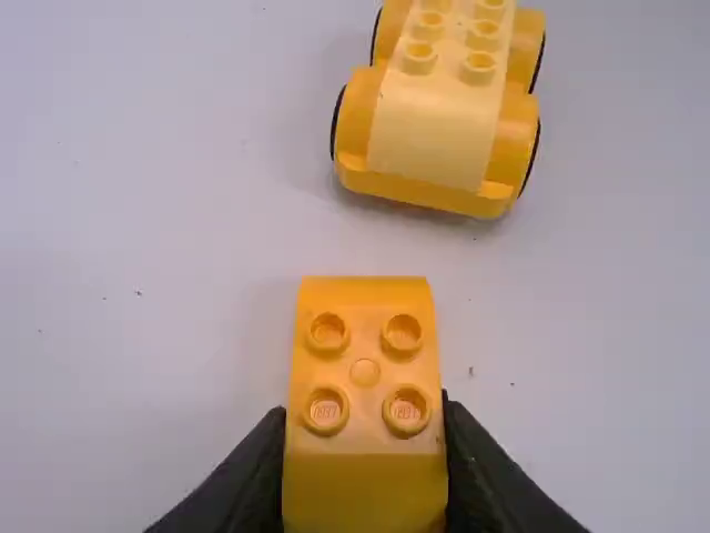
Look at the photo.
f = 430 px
Query: Of the surface at (422, 90) and the surface at (169, 229), which one is farther from the camera?
Result: The surface at (169, 229)
Query: Of the surface at (620, 421) and the surface at (359, 191), which one is farther from the camera?
Result: The surface at (359, 191)
Query: How far away from the viewer does the surface at (232, 272) sit?
Result: 0.129 m
Query: Find the depth of the surface at (445, 28).
Result: 0.129 m
